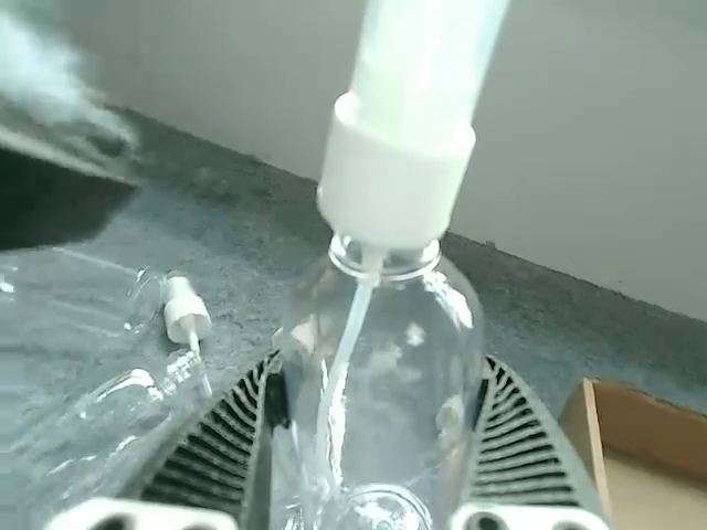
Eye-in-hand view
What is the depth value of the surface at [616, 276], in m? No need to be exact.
~0.44 m
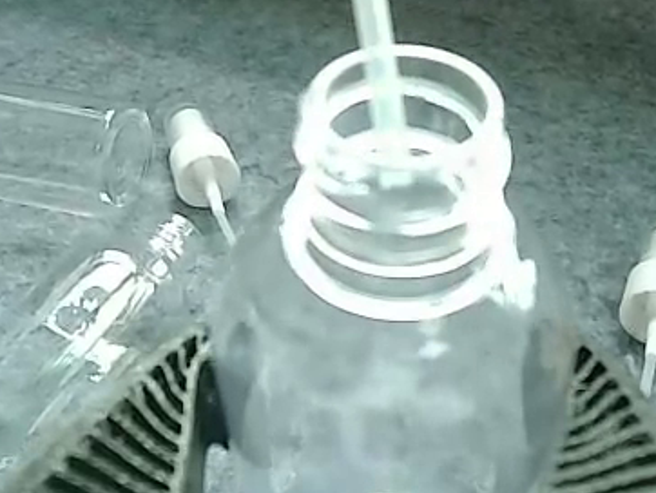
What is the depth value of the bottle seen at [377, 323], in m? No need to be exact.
~0.10 m
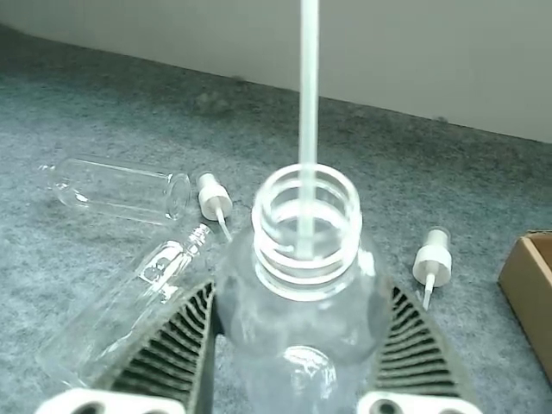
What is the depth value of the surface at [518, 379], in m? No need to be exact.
~0.21 m
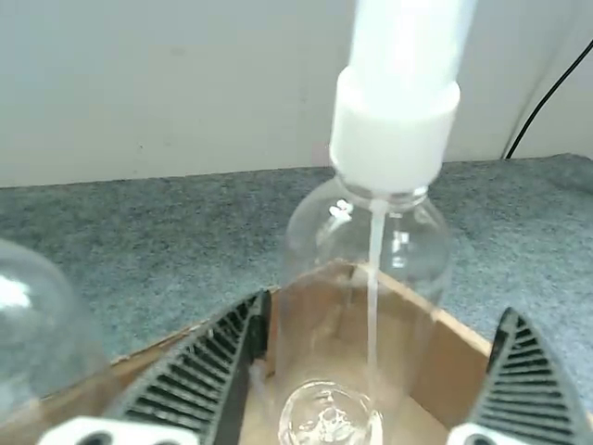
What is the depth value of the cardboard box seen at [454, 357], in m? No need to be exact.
~0.14 m
